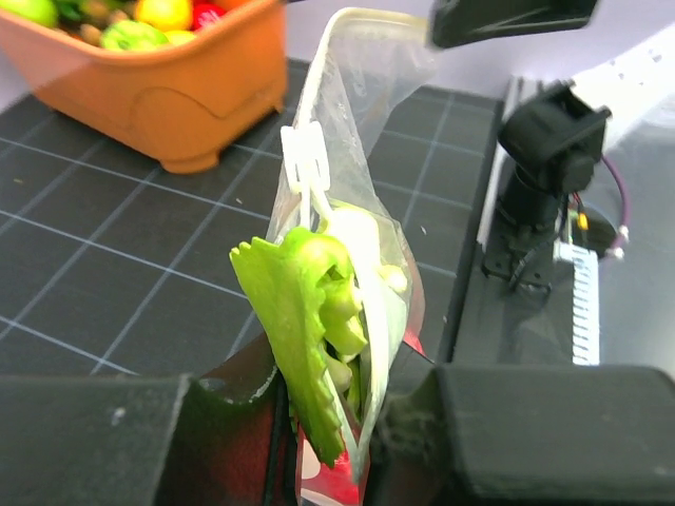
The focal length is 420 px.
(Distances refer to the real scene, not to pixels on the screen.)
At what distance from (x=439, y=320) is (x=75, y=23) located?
594 mm

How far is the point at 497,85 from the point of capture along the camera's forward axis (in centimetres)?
68.7

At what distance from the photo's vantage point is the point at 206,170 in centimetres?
53.1

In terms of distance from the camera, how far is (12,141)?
56.7cm

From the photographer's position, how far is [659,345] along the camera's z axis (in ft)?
1.26

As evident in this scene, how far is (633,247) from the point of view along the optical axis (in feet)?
1.50

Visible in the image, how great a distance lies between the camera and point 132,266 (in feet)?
1.45

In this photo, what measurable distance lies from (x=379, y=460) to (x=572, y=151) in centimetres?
38.0

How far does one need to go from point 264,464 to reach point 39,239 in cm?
51.9

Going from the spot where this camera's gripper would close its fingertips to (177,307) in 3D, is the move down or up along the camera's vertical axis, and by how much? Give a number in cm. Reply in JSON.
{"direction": "down", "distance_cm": 3.3}

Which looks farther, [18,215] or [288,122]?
[288,122]

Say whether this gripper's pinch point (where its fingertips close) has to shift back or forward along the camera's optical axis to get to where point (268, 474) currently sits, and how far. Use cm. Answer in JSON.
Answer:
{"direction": "back", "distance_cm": 8.5}

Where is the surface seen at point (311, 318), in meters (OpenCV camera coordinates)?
(-0.004, 0.010, 0.066)

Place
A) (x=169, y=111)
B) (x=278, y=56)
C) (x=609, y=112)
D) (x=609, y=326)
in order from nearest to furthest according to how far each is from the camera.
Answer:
1. (x=609, y=112)
2. (x=609, y=326)
3. (x=169, y=111)
4. (x=278, y=56)

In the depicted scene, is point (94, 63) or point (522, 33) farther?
point (94, 63)

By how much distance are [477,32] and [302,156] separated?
0.09 m

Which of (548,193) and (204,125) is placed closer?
(548,193)

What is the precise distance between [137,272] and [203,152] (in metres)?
0.17

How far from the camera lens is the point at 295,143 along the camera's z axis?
9.1 cm

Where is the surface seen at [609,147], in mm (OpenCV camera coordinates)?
(249, -100, 377)

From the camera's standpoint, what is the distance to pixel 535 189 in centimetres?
41.6

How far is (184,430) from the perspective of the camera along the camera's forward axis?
0.03 metres

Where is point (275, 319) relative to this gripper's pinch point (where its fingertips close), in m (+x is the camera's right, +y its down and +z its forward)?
(-0.008, -0.007, -0.076)

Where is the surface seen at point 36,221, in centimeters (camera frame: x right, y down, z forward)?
(-35.2, -3.9, 47.7)

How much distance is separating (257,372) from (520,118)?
0.39m

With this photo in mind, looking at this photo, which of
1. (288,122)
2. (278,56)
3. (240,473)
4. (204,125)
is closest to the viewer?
(240,473)

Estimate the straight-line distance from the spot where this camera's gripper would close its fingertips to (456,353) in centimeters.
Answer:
26.7
